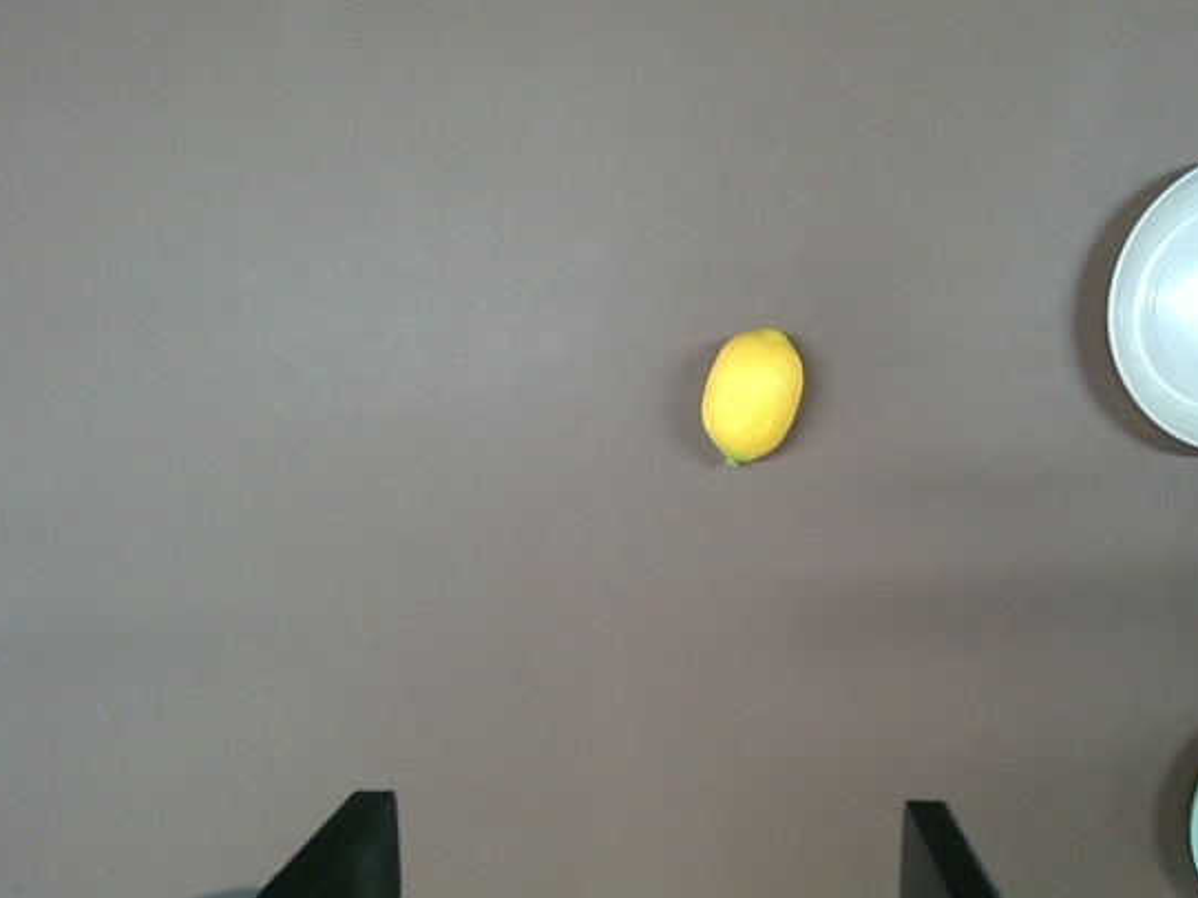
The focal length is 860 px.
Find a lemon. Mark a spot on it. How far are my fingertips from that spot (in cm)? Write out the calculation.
Where the fingertips would meet: at (651, 842), depth ~ 16.4 cm
Lemon: at (754, 377), depth ~ 53.7 cm
Ahead = object depth - fingertip depth = 53.7 - 16.4 = 37.3 cm
Right of the fingertips ~ 4.1 cm
Down from the fingertips ~ -15.1 cm
Distance = sqrt(ahead**2 + right**2 + down**2) = sqrt(37.3**2 + 4.1**2 + (-15.1)**2) = 40.4 cm
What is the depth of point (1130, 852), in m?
0.65
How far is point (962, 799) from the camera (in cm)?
64.5
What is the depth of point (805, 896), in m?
0.66
